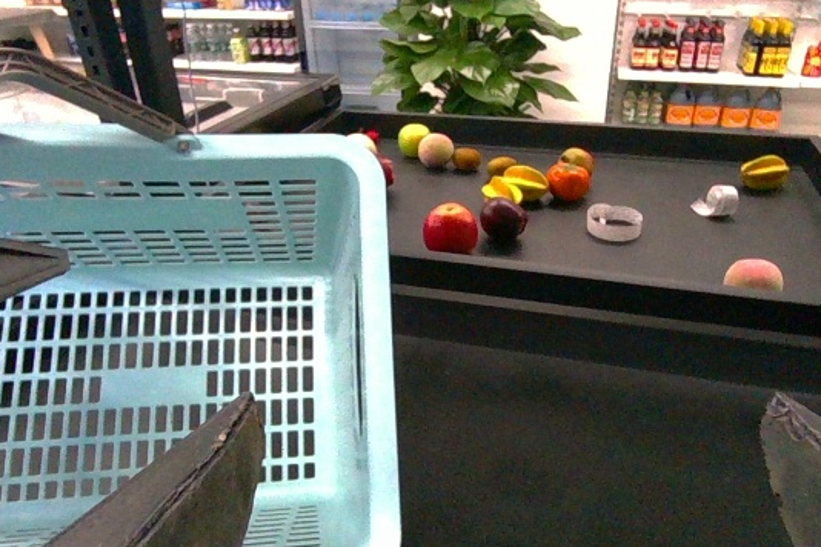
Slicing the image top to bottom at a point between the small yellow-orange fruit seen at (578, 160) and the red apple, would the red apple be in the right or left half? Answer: Left.
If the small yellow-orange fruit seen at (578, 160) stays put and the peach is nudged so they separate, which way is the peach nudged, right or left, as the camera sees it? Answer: Right.
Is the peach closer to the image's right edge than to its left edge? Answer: Yes.
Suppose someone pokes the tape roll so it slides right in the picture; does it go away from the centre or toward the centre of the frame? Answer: Away from the centre.
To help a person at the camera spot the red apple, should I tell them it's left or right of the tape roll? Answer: Left.
